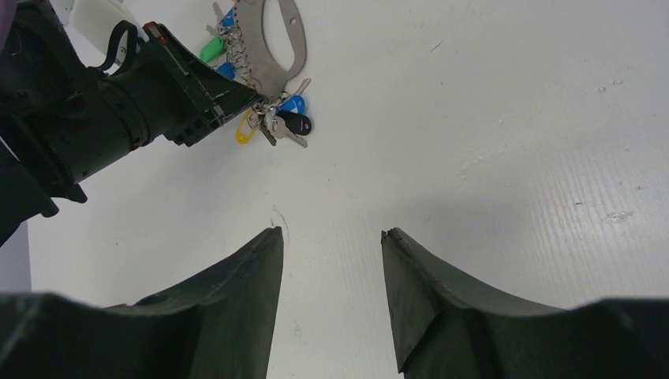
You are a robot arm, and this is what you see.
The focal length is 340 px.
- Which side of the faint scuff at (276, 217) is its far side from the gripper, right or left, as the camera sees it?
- left
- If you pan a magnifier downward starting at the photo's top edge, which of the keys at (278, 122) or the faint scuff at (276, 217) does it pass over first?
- the keys
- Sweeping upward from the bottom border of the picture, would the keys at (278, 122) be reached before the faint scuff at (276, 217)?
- no
